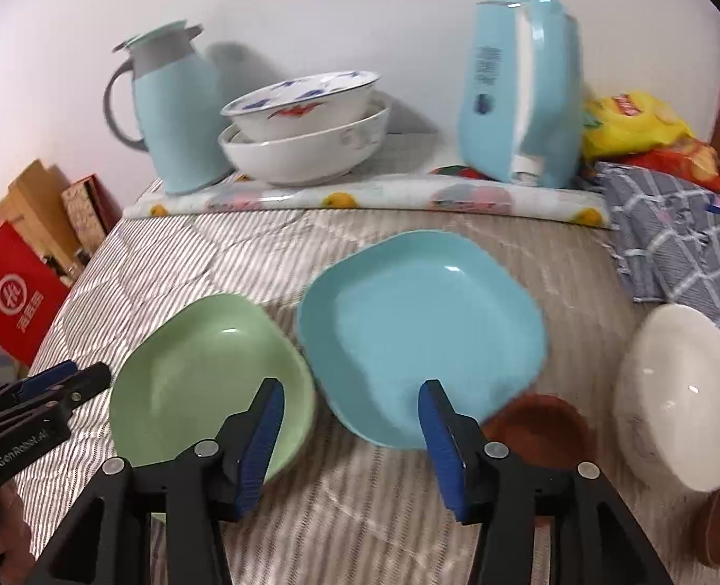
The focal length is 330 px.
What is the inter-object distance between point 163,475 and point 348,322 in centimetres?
16.9

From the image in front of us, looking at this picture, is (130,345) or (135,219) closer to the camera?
(130,345)

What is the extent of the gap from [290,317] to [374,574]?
0.187m

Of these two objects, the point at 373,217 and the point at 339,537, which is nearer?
the point at 339,537

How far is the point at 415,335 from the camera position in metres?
0.213

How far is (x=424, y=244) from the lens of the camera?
24.1 cm

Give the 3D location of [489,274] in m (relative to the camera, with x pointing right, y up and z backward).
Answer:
(0.090, 0.013, -0.215)

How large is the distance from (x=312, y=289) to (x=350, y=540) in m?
0.162

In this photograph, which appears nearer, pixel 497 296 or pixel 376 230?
pixel 497 296

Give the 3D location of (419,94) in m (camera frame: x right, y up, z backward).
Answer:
(0.083, 0.272, -0.384)

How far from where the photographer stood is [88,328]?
266 millimetres

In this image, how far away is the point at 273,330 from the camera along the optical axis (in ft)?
0.644

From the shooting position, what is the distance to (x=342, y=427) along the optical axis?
186 mm

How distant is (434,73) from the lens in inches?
14.02

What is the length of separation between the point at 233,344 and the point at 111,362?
14.6 cm

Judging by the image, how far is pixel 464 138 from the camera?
1.052 feet

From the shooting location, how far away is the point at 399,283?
23.7 centimetres

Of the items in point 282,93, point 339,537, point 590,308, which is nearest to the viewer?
point 339,537

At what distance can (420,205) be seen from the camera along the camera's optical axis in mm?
292

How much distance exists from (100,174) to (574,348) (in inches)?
35.05

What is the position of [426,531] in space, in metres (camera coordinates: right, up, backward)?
(0.037, -0.130, -0.140)

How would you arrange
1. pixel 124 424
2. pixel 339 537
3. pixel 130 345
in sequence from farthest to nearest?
pixel 130 345
pixel 124 424
pixel 339 537

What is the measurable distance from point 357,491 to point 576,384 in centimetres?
15.9
